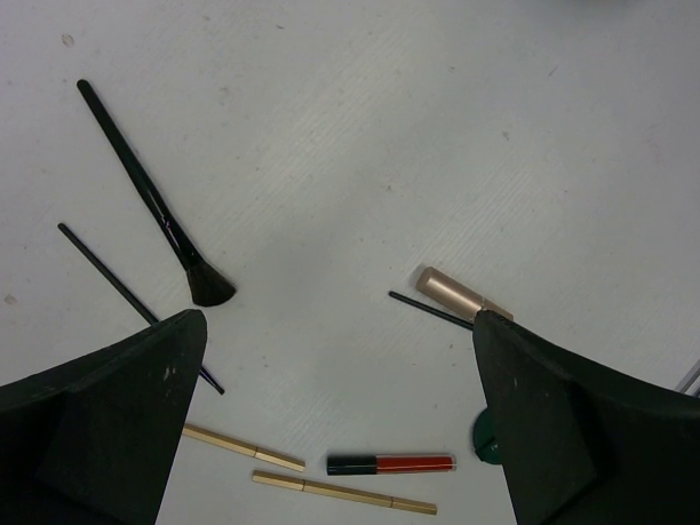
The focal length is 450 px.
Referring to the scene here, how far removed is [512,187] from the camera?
0.35 m

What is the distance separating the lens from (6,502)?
6.8 centimetres

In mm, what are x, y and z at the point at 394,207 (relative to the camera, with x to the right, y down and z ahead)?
(33, -41, 337)

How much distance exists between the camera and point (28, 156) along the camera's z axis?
0.30m

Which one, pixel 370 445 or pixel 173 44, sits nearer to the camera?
pixel 173 44

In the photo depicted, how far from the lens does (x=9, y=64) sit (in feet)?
0.97

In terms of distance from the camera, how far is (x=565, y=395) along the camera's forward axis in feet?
0.28

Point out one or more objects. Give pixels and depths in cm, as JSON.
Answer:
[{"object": "beige tube", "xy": [455, 292], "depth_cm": 33.0}, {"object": "red-black pencil", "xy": [392, 462], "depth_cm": 34.5}, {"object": "thin black brush", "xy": [129, 300], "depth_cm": 31.5}]

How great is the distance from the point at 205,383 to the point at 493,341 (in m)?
0.26

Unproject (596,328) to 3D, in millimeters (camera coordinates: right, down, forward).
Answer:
(205, 55, 367)

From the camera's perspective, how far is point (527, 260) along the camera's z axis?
0.35 m

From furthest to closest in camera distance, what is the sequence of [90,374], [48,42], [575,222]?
1. [575,222]
2. [48,42]
3. [90,374]

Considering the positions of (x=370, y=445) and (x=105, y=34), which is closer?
(x=105, y=34)

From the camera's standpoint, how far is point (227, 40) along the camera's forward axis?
0.31 metres

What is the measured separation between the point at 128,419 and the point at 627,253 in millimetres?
387

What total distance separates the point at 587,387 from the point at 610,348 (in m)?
0.34

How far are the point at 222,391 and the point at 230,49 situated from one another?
245 mm

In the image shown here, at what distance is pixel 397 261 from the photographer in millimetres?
340
